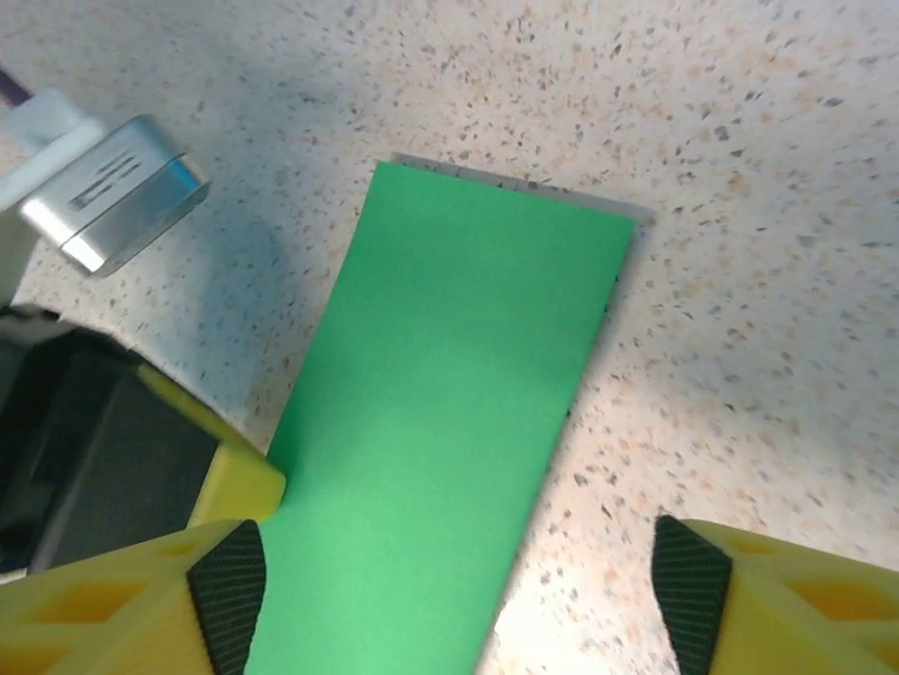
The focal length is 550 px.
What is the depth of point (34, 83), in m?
0.311
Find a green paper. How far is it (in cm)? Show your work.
Pixel: (423, 421)
Edge pixels: (292, 393), (540, 483)
Span in pixels = √((540 - 292)² + (483 - 393)²) = 264 px
Physical span ≈ 9.7 cm
Distance = focal length × physical span / span in pixels = 550 × 9.7 / 264 = 20.2 cm
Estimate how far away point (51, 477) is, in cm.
14.8
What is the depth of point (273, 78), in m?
0.237
